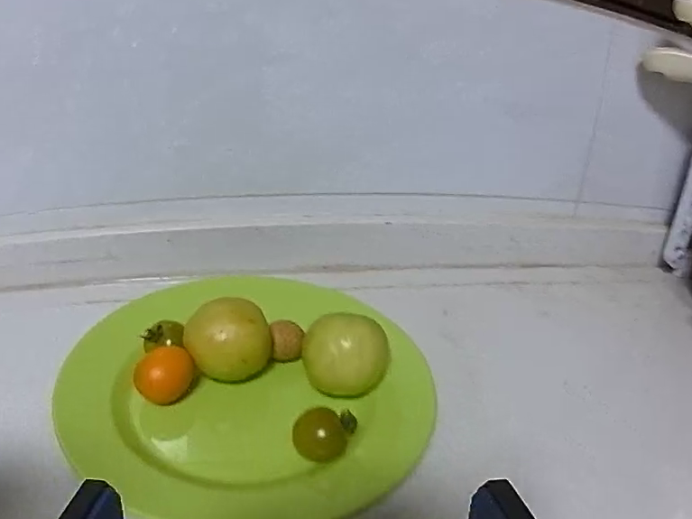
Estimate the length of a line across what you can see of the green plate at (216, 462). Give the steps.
True span ≈ 21.6 cm
Edge pixels: (51, 407), (436, 407)
Apparent span = 436 − 51 = 385 px
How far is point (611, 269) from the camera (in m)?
0.50
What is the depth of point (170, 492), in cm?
25.6
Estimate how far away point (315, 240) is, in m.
0.45
